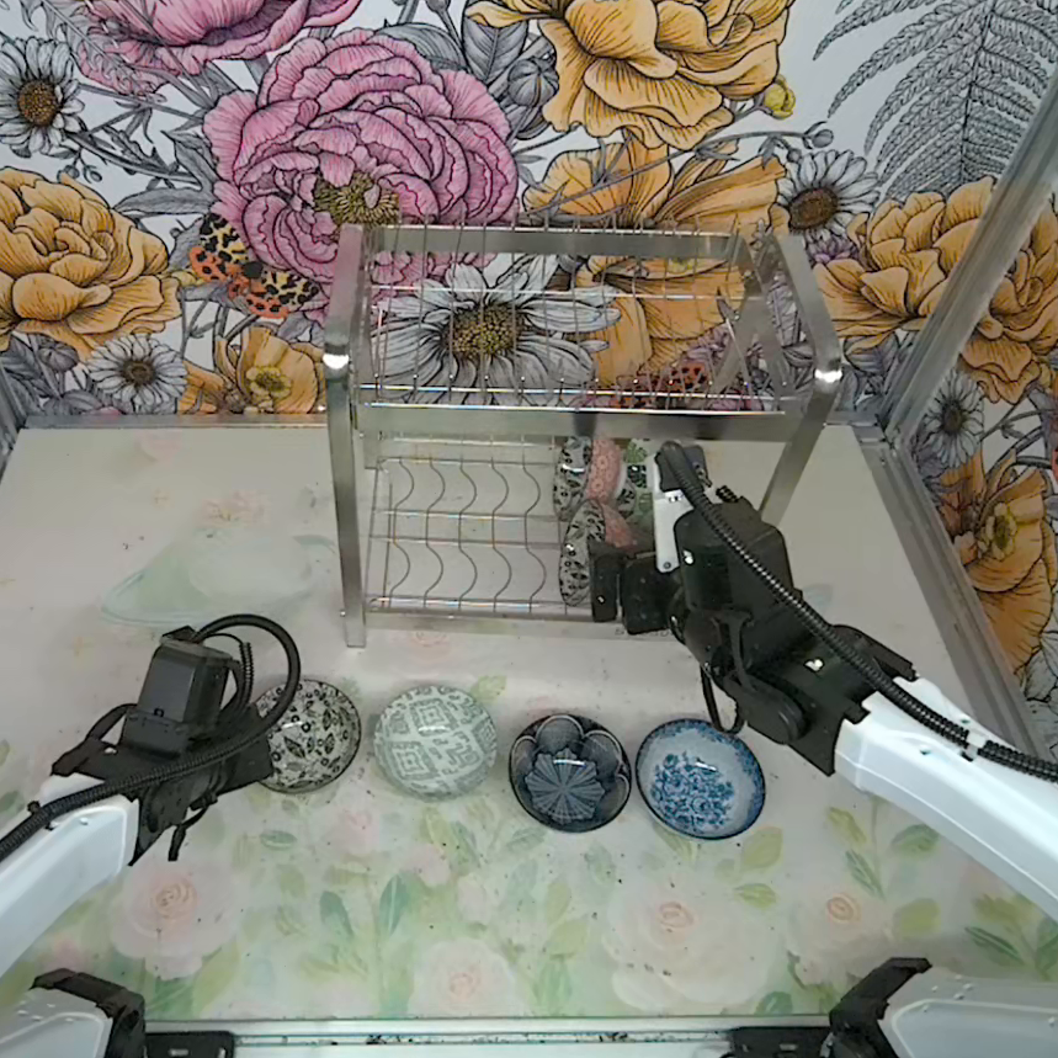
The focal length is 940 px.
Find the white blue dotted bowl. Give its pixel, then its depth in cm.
(698, 781), 91.0 cm
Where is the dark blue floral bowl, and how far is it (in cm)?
(567, 772), 91.1 cm
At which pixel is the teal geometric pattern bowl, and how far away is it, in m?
(434, 742), 0.932 m
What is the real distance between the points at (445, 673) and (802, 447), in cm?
43.1
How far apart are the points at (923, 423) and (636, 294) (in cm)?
43.3
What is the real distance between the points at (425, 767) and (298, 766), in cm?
12.4
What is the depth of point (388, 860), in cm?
87.1
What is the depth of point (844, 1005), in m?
0.699
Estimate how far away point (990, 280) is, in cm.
108.0
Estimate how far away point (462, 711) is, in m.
0.923
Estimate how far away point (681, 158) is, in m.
0.998
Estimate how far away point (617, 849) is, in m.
0.882
